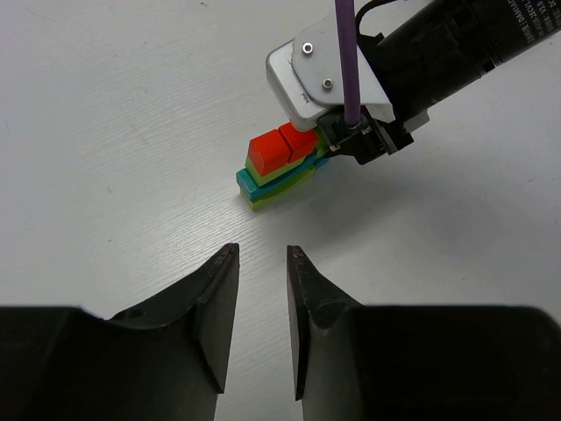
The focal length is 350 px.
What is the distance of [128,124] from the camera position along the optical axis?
0.371 m

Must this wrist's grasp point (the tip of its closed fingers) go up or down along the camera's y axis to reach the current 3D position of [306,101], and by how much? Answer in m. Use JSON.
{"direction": "up", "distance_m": 0.073}

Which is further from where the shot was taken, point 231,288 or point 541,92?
point 541,92

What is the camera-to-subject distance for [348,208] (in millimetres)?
367

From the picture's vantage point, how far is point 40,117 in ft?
1.193

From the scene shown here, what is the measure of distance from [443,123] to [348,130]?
28.1 centimetres

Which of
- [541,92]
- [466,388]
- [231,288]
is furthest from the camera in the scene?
[541,92]

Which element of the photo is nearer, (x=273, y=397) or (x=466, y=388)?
(x=466, y=388)

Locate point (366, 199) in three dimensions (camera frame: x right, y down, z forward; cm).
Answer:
(10.0, -1.5, 37.1)

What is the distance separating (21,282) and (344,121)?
32.6 cm

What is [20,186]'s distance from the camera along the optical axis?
0.342m

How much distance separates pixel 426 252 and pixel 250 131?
0.230 metres

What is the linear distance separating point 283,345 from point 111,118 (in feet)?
0.973

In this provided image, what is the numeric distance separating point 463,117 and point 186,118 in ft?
1.070

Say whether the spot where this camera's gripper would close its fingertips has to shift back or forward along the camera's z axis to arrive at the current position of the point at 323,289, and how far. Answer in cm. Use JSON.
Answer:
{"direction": "back", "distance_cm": 5.7}

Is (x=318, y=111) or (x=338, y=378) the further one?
(x=318, y=111)

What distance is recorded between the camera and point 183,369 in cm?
6.7

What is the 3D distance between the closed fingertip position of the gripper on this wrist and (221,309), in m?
0.046

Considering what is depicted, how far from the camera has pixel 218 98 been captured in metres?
0.389

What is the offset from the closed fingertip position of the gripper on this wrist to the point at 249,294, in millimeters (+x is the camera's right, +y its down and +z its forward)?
(-18, 61, 184)

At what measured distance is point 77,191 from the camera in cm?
34.6

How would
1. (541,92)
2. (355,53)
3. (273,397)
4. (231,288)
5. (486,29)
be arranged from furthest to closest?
(541,92), (273,397), (486,29), (355,53), (231,288)

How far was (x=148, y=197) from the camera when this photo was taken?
0.351 m

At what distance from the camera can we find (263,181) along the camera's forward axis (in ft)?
1.001

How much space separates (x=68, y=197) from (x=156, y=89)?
5.94 inches

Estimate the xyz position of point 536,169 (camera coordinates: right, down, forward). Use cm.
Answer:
(30.9, -5.2, 40.1)

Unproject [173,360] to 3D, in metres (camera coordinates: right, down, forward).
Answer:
(-0.018, 0.026, 0.060)
